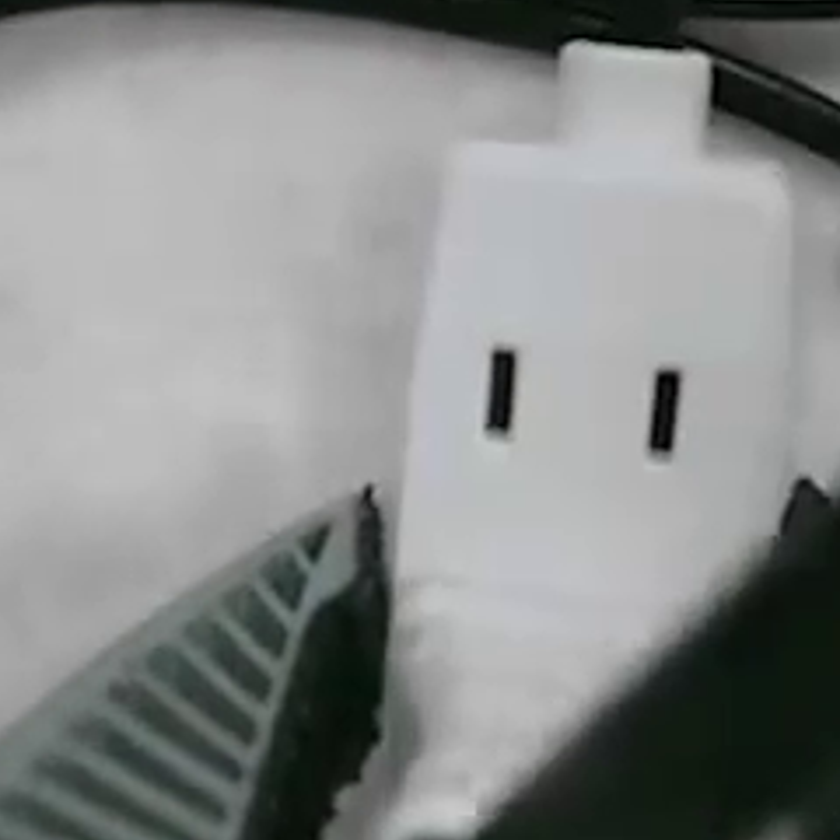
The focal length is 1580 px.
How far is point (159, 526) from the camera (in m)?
0.140
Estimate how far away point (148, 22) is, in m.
0.135
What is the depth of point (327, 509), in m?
0.126
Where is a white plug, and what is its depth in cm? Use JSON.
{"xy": [603, 379], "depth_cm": 10.8}
